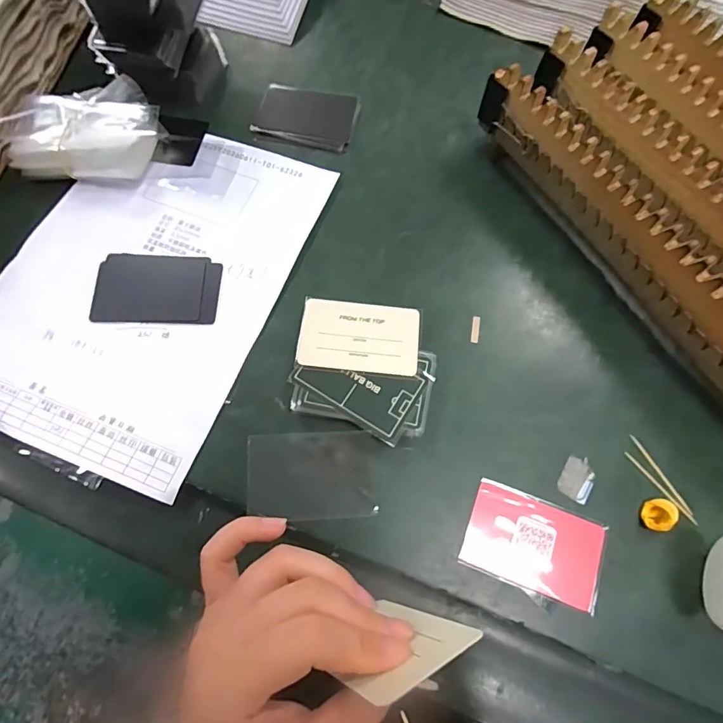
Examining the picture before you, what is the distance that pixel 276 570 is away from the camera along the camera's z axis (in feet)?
0.67

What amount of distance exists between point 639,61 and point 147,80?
1.350ft

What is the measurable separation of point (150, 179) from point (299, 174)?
12.8cm

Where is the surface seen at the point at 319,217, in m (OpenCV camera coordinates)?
(-0.035, -0.119, 0.381)

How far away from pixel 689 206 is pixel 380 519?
0.32 metres

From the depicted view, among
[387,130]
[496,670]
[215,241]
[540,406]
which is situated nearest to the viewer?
[496,670]

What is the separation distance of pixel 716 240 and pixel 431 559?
30.0 centimetres

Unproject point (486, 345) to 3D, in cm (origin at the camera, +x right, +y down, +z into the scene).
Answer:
(9.5, -1.2, 34.9)

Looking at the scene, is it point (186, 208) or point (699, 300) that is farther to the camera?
point (186, 208)

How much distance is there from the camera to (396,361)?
0.33 meters

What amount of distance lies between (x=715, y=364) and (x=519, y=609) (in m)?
0.21

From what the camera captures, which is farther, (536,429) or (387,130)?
(387,130)

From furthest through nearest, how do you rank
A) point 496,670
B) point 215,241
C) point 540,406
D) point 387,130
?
point 387,130
point 215,241
point 540,406
point 496,670

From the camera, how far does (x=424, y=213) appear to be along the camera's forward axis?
38.5 centimetres

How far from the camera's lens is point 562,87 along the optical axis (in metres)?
0.37

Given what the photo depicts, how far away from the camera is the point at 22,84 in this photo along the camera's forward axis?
39.4 centimetres

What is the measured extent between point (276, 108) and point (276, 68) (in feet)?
0.17

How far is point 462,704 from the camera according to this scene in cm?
28.4

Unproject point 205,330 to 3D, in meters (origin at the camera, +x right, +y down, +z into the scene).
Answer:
(-0.119, -0.024, 0.348)

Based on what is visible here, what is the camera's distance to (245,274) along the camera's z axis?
0.37 metres

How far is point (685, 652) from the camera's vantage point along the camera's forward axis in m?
0.28

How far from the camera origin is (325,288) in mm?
358

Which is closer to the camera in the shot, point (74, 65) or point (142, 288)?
point (142, 288)
